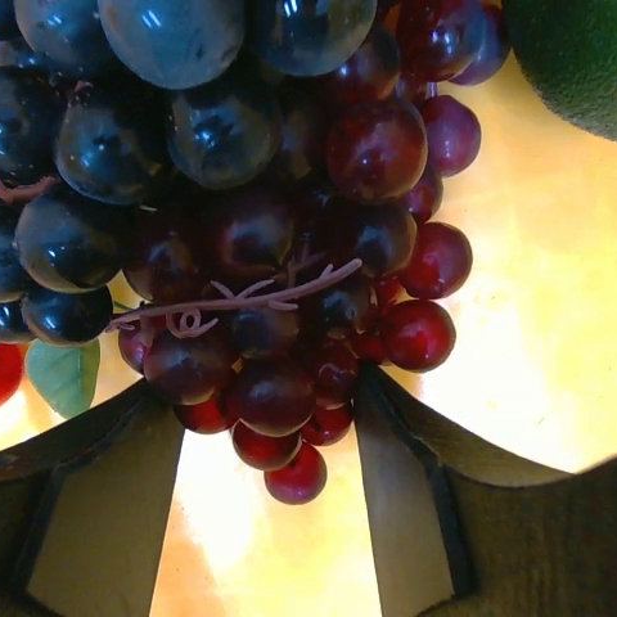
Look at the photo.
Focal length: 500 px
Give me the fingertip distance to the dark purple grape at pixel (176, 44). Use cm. 10.1
